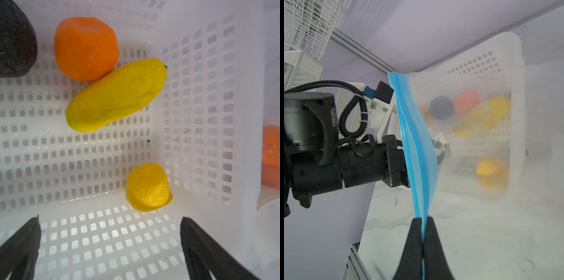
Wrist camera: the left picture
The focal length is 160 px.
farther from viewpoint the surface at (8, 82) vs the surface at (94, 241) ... surface at (94, 241)
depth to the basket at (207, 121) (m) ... 0.176
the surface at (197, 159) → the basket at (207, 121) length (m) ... 0.040
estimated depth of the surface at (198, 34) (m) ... 0.167
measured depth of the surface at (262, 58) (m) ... 0.151
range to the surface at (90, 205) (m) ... 0.200
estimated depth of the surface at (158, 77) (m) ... 0.173
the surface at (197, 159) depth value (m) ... 0.186
